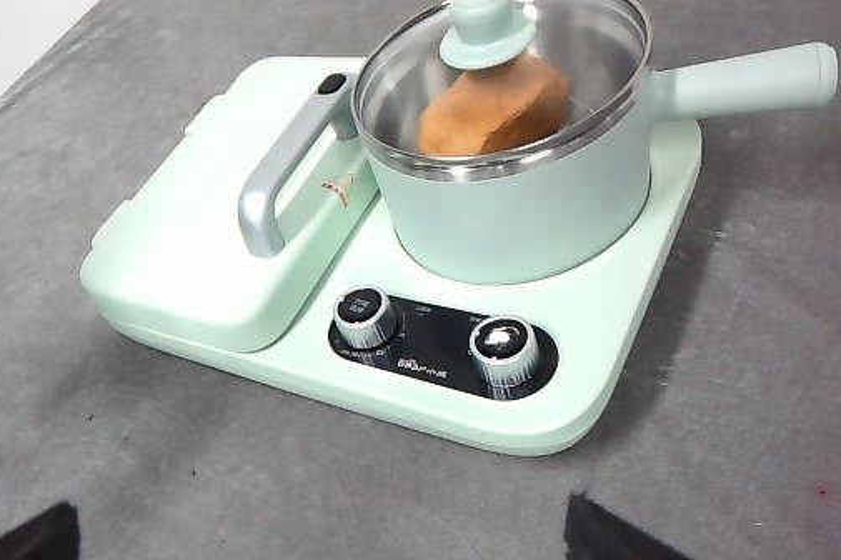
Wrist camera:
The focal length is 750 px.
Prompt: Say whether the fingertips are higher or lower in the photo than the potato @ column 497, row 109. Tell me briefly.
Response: The fingertips are lower in the photo.

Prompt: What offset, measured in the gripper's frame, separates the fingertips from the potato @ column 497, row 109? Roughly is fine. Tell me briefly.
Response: 92 mm right, 44 mm up and 311 mm forward to get there.

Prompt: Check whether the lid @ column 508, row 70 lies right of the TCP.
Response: Yes.

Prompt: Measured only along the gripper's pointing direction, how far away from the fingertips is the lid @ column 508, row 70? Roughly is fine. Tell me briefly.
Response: The lid @ column 508, row 70 is 318 mm ahead.

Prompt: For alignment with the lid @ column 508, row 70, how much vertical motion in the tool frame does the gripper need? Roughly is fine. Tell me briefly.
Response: Just 63 mm up.

